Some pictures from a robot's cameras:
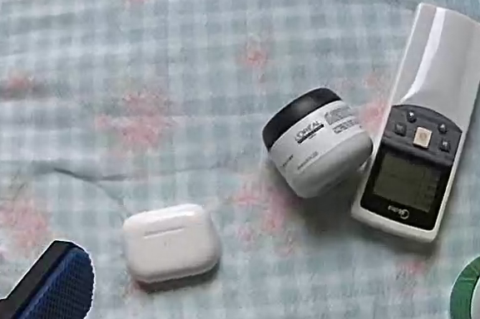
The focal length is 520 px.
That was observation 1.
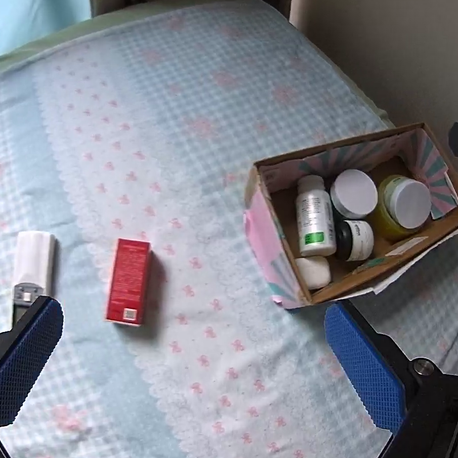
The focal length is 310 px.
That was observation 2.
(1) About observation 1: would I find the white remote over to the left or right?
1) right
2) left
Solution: 1
